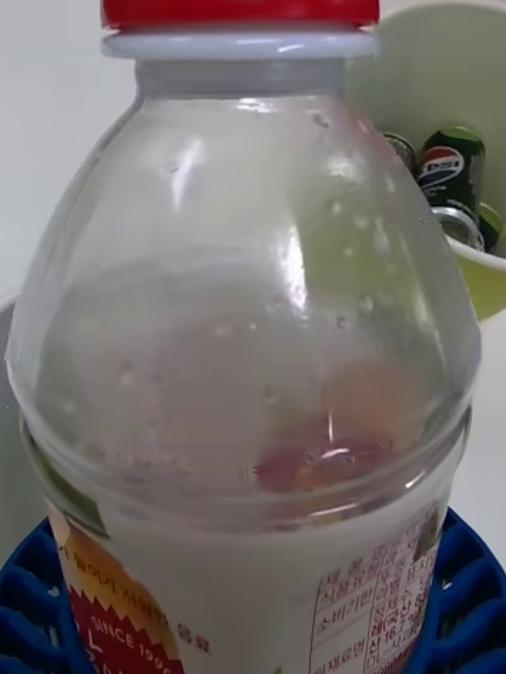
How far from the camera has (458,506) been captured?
468 millimetres

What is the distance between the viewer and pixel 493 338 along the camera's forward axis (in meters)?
0.530

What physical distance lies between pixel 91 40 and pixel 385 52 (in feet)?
1.209

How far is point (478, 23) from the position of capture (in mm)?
373

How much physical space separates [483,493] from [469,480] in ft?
0.051

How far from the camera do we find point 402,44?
374mm

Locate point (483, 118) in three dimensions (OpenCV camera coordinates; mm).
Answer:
(180, -170, 428)

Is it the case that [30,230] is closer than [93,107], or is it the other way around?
[30,230]

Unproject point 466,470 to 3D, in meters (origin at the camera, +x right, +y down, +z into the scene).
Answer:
(0.183, 0.114, 0.479)

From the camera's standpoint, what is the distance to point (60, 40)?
1.930ft

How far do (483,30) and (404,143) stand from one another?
0.095 metres

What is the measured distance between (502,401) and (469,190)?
0.663 ft

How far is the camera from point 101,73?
22.82 inches

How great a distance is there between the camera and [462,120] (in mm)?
435

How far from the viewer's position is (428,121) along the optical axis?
0.441 meters

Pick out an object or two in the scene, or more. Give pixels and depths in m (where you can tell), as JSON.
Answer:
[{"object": "clear plastic bottle", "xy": [254, 374]}, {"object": "cans", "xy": [443, 180], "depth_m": 0.418}]
